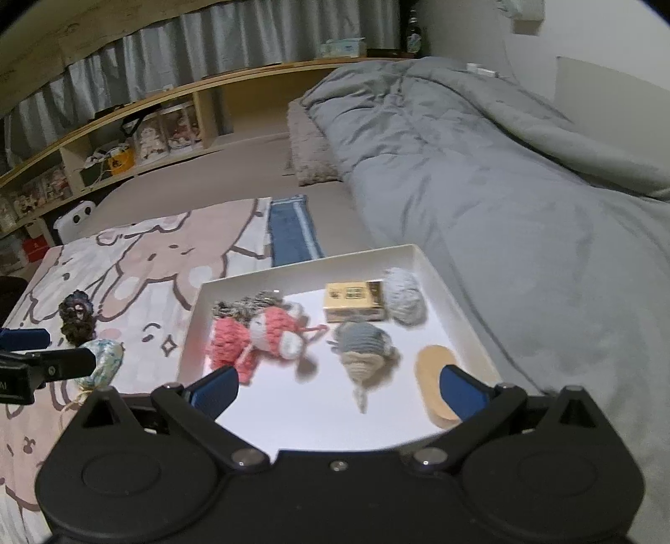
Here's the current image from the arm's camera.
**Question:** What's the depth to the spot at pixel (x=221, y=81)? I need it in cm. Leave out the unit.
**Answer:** 89

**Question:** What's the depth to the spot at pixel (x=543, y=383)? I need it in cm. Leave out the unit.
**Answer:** 21

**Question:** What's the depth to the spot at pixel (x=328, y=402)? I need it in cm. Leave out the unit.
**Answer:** 31

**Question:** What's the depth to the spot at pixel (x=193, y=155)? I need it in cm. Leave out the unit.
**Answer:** 106

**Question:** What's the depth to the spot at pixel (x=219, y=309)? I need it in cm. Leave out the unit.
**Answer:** 38

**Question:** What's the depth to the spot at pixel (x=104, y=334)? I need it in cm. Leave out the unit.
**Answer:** 41

